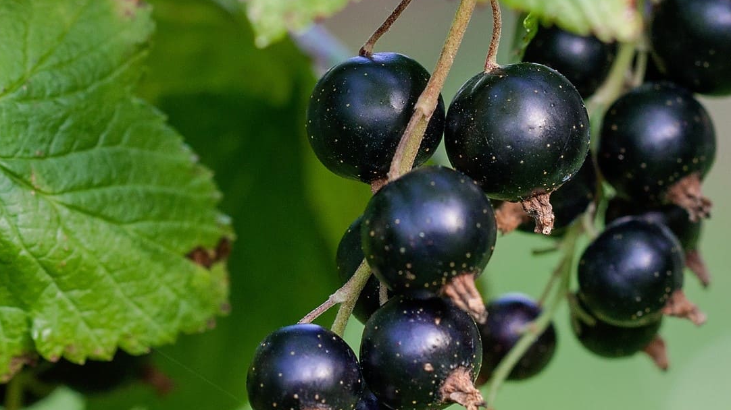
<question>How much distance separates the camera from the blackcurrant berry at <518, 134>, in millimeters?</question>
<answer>134 mm</answer>
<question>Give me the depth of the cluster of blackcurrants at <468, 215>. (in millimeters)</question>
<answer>130 mm</answer>
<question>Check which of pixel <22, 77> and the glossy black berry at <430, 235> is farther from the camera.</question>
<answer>pixel <22, 77></answer>
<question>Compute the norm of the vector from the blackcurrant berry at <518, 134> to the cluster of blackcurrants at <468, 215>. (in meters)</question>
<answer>0.008 m</answer>
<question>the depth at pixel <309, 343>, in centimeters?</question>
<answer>13.3 cm</answer>
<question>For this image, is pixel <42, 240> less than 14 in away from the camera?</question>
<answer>yep</answer>
